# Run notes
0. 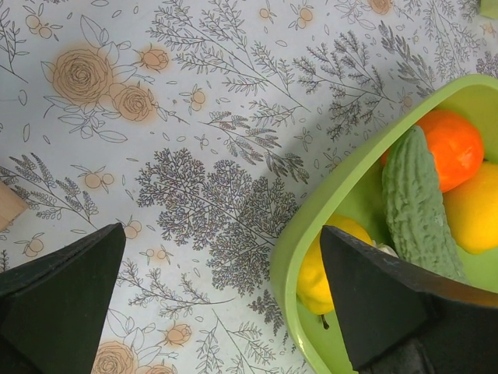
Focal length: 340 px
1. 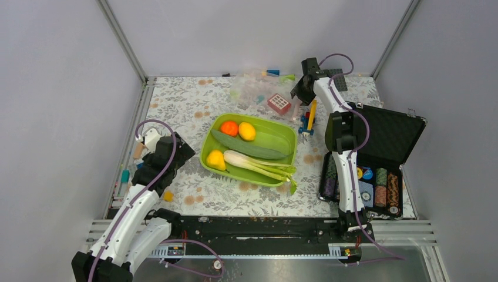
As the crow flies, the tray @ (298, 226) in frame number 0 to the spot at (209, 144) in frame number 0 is 3.9 in.
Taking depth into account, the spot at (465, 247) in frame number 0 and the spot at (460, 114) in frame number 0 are 5.0 in apart.
